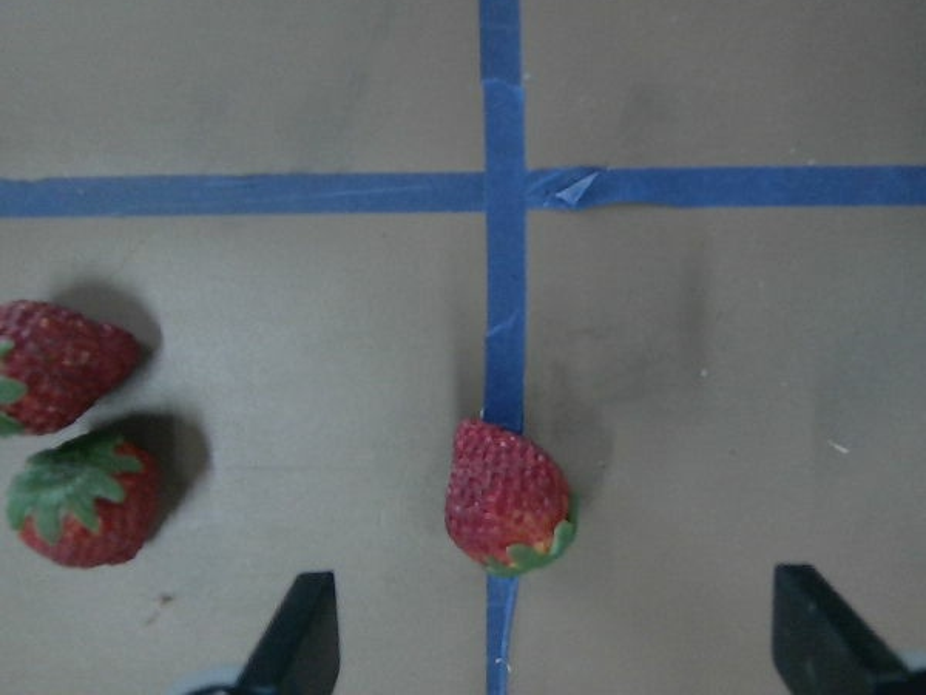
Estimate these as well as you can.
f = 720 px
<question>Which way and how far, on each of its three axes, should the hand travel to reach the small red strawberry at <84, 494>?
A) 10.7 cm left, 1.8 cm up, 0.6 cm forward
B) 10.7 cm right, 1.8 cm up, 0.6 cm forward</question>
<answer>A) 10.7 cm left, 1.8 cm up, 0.6 cm forward</answer>
